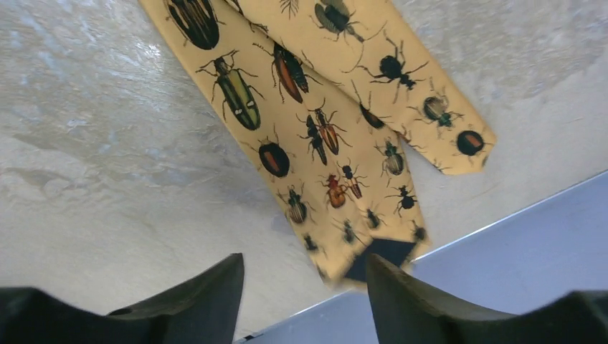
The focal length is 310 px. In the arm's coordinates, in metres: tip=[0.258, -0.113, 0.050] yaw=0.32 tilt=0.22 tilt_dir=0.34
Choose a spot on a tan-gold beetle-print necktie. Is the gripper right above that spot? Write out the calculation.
Tan-gold beetle-print necktie: pixel (320, 78)
Where the gripper would land: (292, 205)
Gap right in the picture ≈ 0.014 m
Gap up in the picture ≈ 0.069 m
Picture right, in the arm's axes = (cos(yaw), sin(yaw)) = (cos(0.32), sin(0.32)) = (0.949, 0.315)
Picture up, in the arm's axes = (-sin(yaw), cos(yaw)) = (-0.315, 0.949)
Move = gap right × picture right + gap up × picture up = 0.014 × (0.949, 0.315) + 0.069 × (-0.315, 0.949) = (-0.008, 0.070) m
Target = tip + move = (0.258, -0.113) + (-0.008, 0.070) = (0.250, -0.043) m
Distance to move = √((-0.008)² + 0.070²) = 0.070 m
Lined up (within 0.02 m)? 0.070 ≥ 0.02, so no
